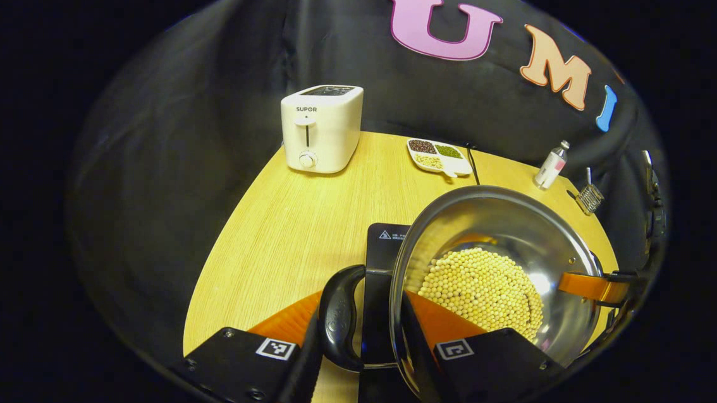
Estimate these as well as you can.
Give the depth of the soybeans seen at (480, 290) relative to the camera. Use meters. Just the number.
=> 0.159
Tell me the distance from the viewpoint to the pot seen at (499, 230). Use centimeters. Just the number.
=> 19.0
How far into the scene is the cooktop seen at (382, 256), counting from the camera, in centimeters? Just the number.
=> 20.6
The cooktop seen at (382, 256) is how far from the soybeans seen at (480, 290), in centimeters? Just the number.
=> 11.5
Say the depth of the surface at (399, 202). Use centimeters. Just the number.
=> 33.9
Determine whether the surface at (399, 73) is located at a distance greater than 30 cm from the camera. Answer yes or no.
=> Yes
